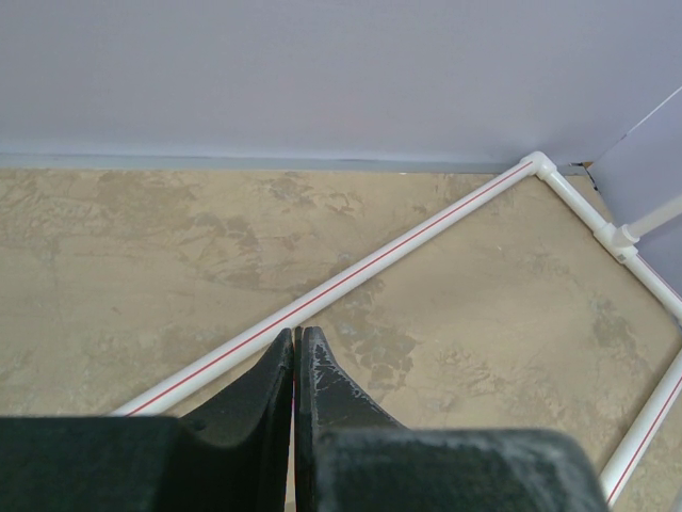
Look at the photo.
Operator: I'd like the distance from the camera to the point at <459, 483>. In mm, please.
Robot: 30 millimeters
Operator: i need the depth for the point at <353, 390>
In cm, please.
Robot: 9.2 centimeters
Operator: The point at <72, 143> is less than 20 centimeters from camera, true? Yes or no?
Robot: no
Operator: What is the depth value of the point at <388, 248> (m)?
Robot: 0.600 meters
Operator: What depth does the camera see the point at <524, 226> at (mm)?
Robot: 744 millimeters
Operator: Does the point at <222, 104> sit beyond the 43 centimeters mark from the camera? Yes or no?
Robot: yes
